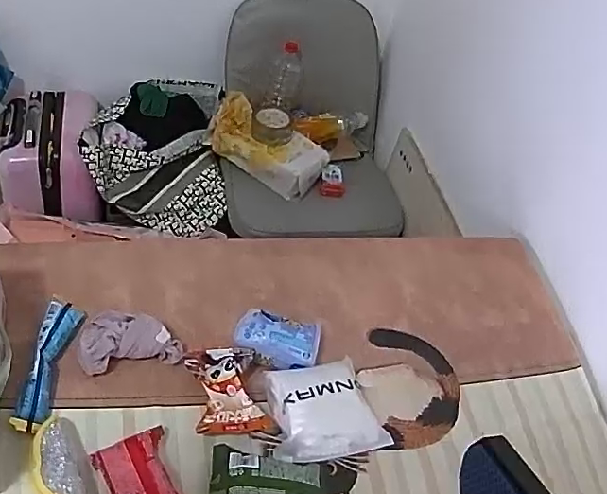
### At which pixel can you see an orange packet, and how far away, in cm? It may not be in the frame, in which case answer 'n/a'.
(226, 400), 61.8 centimetres

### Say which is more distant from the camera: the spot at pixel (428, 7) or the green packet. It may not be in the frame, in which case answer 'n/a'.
The spot at pixel (428, 7)

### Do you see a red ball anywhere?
No

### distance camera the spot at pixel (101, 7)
Around 120.7 centimetres

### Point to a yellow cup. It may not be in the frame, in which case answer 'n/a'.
n/a

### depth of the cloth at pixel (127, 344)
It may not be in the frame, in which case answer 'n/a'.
Around 63.1 centimetres

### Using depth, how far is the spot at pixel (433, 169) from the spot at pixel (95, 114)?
Around 78.5 centimetres

